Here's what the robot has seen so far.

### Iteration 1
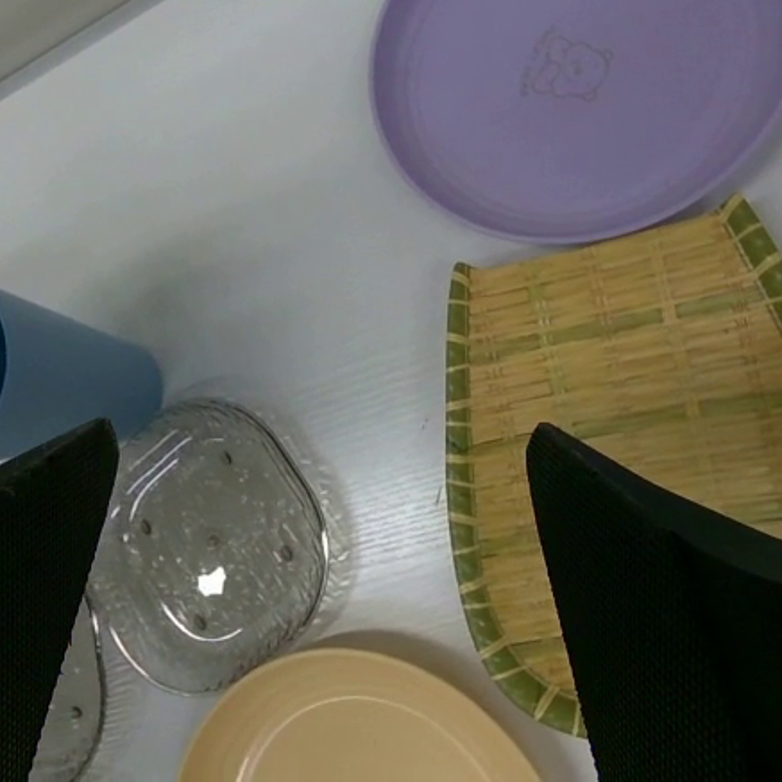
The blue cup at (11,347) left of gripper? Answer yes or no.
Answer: yes
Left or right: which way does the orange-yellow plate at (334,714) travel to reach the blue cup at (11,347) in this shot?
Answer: left
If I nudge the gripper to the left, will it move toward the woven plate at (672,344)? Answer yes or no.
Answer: no
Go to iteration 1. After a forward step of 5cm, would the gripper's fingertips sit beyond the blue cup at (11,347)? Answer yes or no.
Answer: no

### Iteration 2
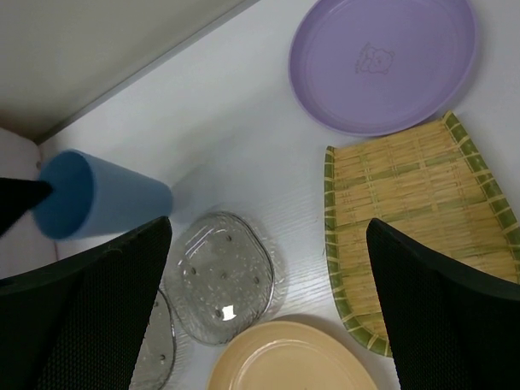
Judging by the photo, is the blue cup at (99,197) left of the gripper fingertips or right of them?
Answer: left
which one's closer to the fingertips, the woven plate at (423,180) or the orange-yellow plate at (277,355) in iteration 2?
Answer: the woven plate
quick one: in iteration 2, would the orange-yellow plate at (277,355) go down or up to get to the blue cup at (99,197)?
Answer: up
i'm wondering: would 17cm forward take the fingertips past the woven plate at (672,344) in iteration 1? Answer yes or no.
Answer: yes
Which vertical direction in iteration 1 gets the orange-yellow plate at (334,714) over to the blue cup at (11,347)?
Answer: up
